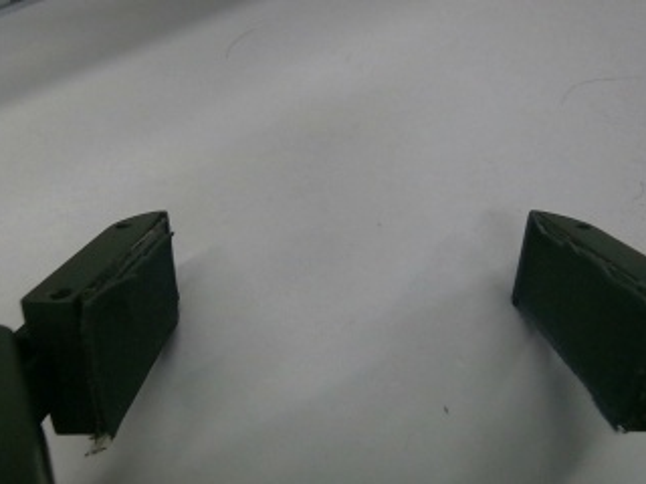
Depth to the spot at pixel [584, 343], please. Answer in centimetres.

7.6cm

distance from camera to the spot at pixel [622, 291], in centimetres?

6.7cm

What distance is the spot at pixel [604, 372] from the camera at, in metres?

0.072m

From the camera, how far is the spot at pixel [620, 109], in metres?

0.133m

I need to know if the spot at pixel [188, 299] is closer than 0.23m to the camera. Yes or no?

yes

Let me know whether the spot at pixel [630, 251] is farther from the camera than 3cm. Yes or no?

yes

